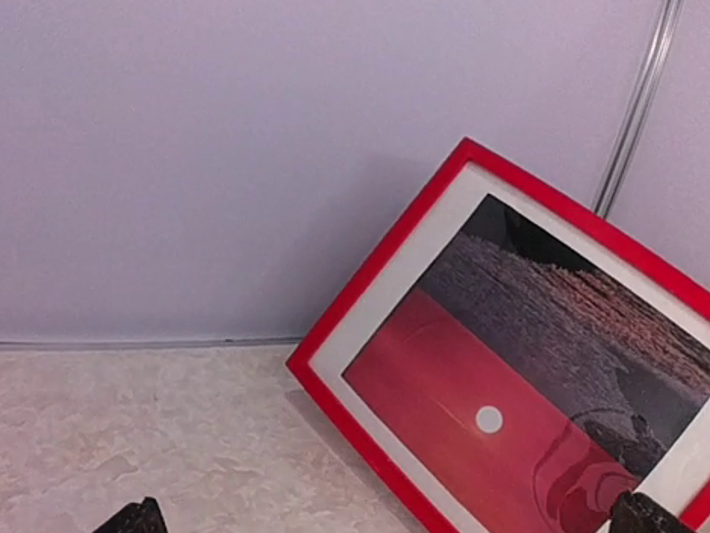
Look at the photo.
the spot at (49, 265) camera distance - 56 cm
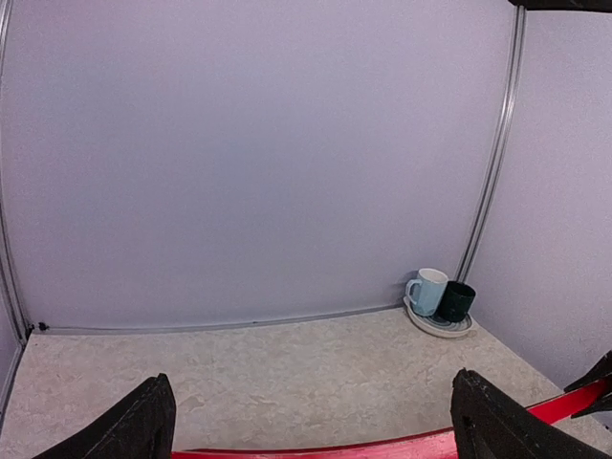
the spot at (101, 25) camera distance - 41 cm
